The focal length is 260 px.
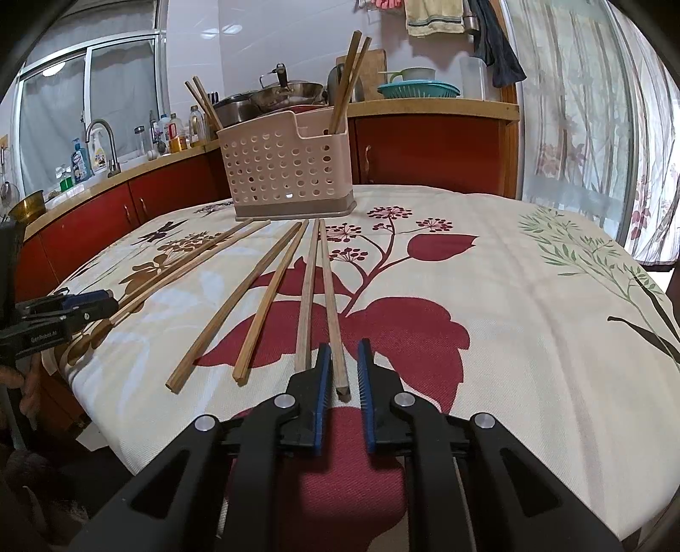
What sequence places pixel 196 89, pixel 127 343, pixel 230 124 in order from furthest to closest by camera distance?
pixel 230 124, pixel 196 89, pixel 127 343

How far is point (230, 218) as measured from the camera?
39.8 cm

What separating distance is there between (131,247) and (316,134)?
39.9 cm

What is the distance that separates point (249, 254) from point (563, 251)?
335 mm

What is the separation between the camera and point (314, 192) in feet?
1.04

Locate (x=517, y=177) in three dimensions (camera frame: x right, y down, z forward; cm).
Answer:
(75.4, -47.2, 86.9)

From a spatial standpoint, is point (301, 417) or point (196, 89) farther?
point (196, 89)

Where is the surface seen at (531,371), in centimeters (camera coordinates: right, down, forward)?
(9.6, 4.3, 10.2)

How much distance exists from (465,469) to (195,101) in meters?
1.97

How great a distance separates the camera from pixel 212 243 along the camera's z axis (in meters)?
0.30

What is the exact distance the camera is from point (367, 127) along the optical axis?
0.57 meters

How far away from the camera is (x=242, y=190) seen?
34.3 cm

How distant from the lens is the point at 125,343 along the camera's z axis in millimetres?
150

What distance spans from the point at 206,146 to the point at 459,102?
97.1cm

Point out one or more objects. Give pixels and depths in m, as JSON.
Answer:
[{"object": "outermost chopstick", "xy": [332, 306], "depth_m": 0.164}, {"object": "kitchen counter", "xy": [425, 106], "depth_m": 0.457}]

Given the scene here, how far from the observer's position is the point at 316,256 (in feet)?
0.76

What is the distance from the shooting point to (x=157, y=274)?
0.23 metres

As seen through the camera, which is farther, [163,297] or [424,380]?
[163,297]
